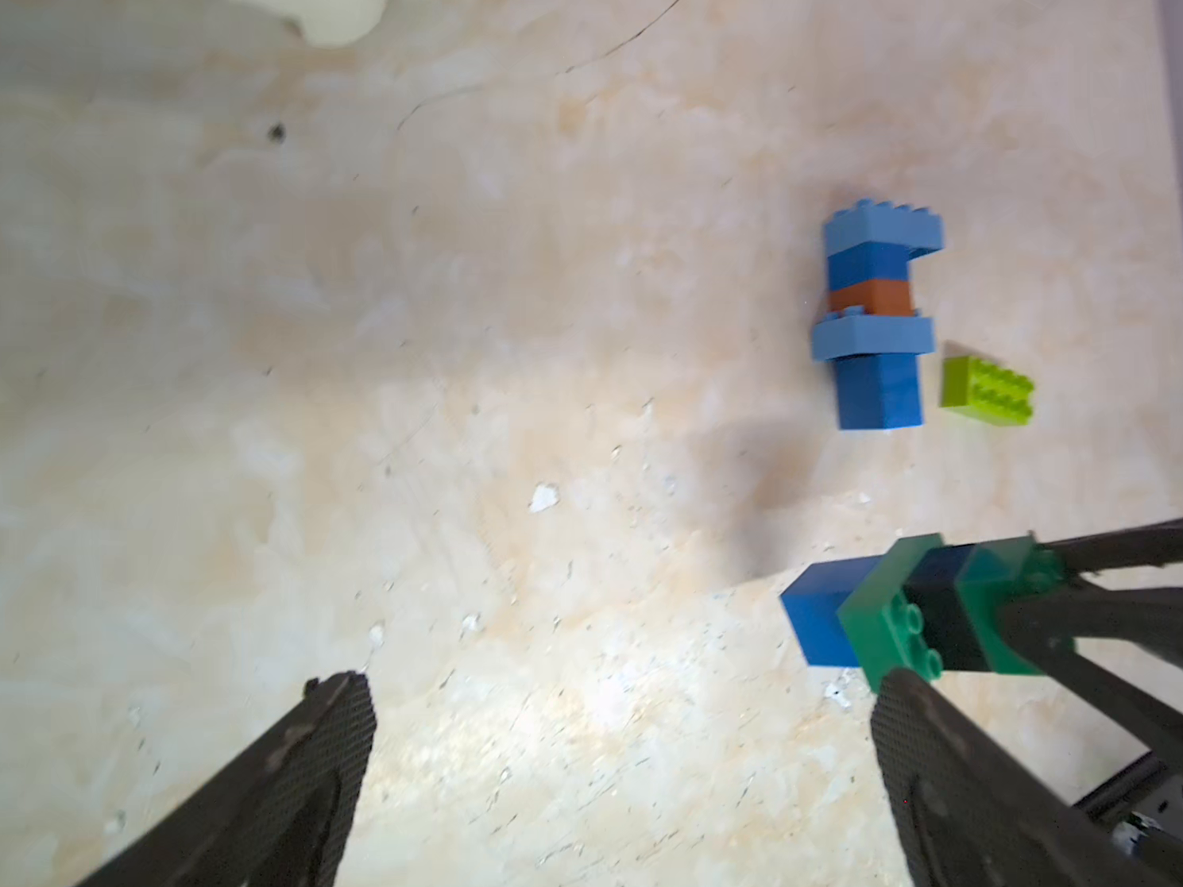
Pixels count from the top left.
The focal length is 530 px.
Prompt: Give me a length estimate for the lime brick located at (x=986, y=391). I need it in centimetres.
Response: 6.7

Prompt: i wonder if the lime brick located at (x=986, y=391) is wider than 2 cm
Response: Yes

